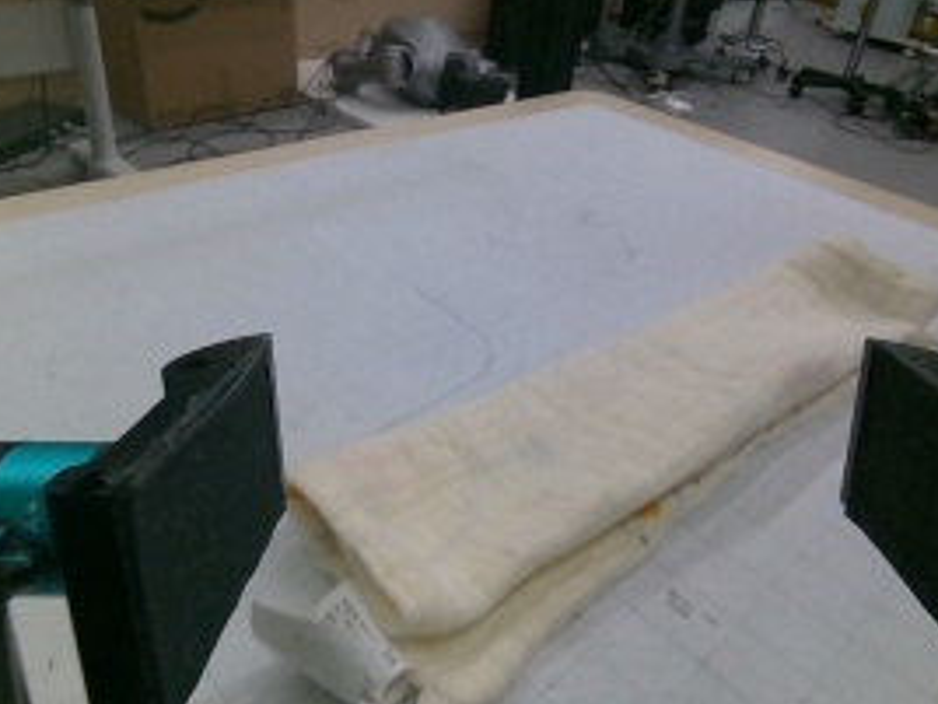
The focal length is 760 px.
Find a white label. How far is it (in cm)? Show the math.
Pixel: (334, 635)
Endpoints: (306, 670), (366, 610)
Apparent span = sqrt((366 - 306)^2 + (670 - 610)^2) = 85 px
Actual span: about 1.9 cm
Depth = focal length * actual span / apparent span = 760 * 1.9 / 85 = 17.0 cm
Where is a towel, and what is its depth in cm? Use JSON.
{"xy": [607, 439], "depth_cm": 24.8}
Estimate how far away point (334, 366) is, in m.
0.297
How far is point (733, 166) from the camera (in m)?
0.545
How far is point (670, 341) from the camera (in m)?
0.298
